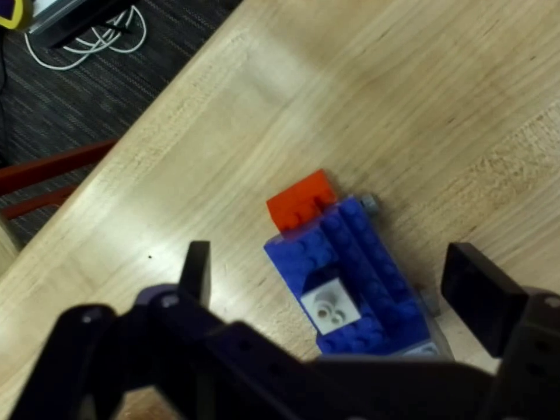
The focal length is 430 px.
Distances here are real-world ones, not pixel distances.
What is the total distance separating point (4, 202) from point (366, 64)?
1.561 m

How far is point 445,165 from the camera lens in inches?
8.08

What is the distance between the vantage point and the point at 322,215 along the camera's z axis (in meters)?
0.196

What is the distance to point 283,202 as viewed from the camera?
8.33 inches

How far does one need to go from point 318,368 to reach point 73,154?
102.7 cm

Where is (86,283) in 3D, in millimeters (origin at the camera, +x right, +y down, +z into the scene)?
(-120, 46, 258)

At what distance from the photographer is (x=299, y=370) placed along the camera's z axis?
0.082m

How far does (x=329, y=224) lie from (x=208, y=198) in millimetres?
75

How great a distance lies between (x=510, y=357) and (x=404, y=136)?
13.2cm

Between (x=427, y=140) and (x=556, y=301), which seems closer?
(x=556, y=301)

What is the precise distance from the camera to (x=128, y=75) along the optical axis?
1.251 m

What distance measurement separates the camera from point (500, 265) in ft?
0.694

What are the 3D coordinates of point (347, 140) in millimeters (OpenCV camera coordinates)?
(32, -34, 210)

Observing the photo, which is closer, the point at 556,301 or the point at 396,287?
the point at 556,301

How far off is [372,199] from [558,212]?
81 millimetres

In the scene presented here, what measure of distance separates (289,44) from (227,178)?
0.240ft

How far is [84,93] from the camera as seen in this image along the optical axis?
1289 millimetres

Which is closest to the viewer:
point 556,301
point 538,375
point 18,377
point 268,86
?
point 538,375

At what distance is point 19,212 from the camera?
1035mm

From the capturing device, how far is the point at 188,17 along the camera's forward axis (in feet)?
3.875

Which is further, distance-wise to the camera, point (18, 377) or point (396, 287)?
point (18, 377)

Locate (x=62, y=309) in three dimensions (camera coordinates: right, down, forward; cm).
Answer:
(-14.0, 6.4, 26.6)

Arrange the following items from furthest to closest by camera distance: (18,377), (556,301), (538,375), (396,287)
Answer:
(18,377)
(396,287)
(556,301)
(538,375)
